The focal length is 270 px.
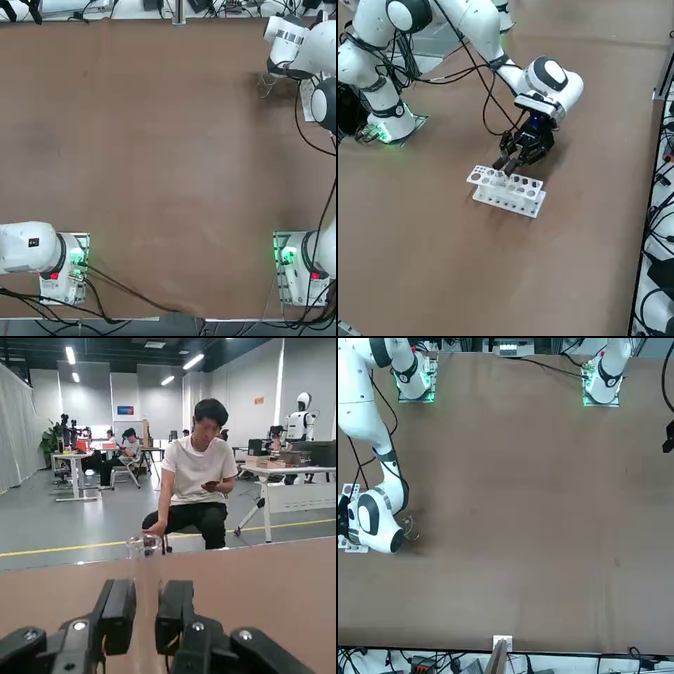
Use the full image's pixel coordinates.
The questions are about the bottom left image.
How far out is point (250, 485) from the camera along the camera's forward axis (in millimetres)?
5339

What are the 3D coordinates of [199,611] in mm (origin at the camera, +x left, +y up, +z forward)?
(-54, -178, 454)

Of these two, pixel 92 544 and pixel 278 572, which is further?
pixel 92 544

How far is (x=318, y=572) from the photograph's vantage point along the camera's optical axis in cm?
57.9

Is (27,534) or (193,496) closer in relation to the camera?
(193,496)

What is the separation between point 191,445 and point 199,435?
111mm

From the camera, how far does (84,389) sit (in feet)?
20.71

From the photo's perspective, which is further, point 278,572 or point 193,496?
point 193,496

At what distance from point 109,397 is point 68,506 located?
3.53m

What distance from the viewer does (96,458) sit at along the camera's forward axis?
5.27 metres

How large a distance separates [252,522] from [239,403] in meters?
4.15

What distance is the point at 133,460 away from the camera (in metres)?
5.00

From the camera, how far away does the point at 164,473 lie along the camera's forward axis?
5.169 ft

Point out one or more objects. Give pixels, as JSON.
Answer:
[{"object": "tube", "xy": [143, 605]}]

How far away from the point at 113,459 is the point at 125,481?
2.759ft

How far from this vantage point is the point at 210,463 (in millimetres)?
1582

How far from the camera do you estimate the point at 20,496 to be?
15.298ft

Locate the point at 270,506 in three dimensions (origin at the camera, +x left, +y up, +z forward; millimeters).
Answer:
(-969, -10, 2562)
